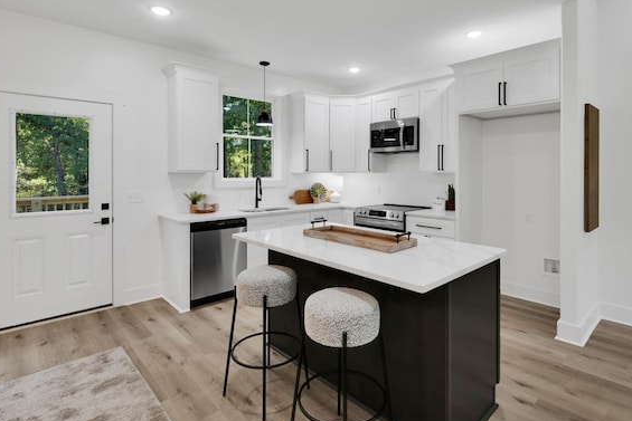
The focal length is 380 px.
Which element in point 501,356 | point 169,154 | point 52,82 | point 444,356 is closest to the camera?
point 444,356

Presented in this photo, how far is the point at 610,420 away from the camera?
210 cm

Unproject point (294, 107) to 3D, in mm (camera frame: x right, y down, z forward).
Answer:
(-299, -1429, 5320)

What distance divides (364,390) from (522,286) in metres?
2.82

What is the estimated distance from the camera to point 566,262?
3102 mm

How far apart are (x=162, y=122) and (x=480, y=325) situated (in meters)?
3.70

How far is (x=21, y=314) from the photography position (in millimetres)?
3382

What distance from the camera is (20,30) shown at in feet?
10.9

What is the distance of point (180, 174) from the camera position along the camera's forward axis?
14.2ft

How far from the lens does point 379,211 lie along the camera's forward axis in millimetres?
4711

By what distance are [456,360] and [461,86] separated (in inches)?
120

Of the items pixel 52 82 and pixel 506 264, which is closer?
pixel 52 82

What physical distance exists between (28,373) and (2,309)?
1.06 meters

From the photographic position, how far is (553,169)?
3.90m

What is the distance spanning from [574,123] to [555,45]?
799mm

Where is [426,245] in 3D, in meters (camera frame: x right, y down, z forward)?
(0.69, 0.22, 2.37)

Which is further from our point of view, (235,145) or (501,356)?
(235,145)

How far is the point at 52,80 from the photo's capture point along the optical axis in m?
3.49

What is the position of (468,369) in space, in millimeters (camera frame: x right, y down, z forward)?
(776, 812, 1939)

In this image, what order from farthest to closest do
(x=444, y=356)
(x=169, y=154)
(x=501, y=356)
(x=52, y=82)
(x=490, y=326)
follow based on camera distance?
(x=169, y=154) → (x=52, y=82) → (x=501, y=356) → (x=490, y=326) → (x=444, y=356)

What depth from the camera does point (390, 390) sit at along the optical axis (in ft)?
6.76

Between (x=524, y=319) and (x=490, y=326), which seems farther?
(x=524, y=319)

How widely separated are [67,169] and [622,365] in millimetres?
4848
